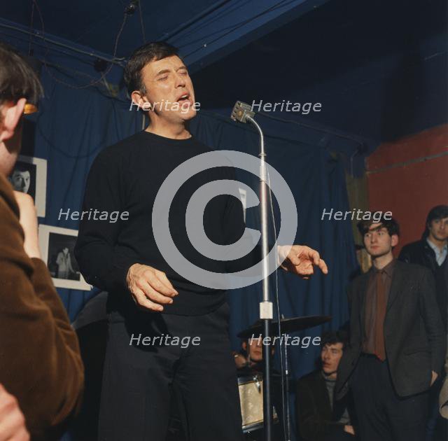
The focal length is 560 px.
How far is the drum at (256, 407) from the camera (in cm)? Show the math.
Edge pixels: (252, 375), (260, 428)
True span parallel to the image plane ~ 35.9 cm
Apparent span = sqrt((260 - 252)**2 + (428 - 375)**2) = 54 px
Distance = focal length * true span / apparent span = 560 * 35.9 / 54 = 372.3 cm
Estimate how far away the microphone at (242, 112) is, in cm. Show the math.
Edge pixels: (232, 109), (254, 115)
True span parallel to the image plane ~ 9.4 cm
Apparent span = sqrt((254 - 232)**2 + (115 - 109)**2) = 23 px
Distance = focal length * true span / apparent span = 560 * 9.4 / 23 = 228.9 cm
